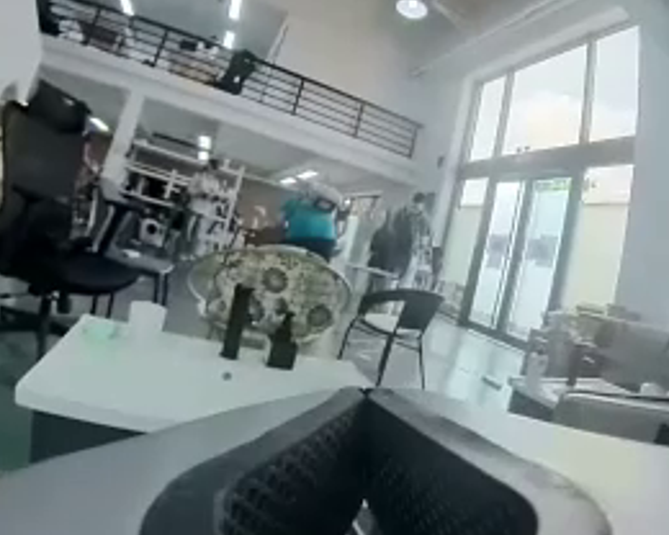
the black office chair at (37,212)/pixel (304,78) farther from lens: pixel (304,78)
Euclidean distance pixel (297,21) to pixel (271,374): 241.1 in
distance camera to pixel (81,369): 24.1 in
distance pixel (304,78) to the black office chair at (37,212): 211.3 in
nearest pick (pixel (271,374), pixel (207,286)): pixel (271,374)
